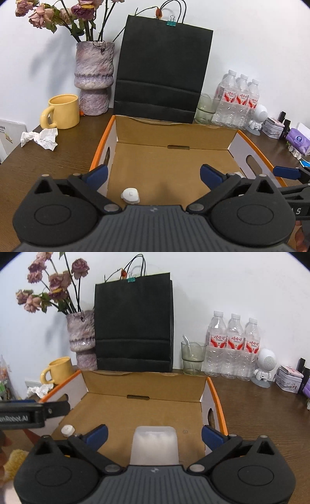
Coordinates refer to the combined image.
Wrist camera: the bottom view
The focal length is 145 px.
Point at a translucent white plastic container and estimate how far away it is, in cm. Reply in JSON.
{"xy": [154, 445], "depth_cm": 18.6}
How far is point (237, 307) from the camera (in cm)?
37.5
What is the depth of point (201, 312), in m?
0.423
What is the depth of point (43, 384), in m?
0.393
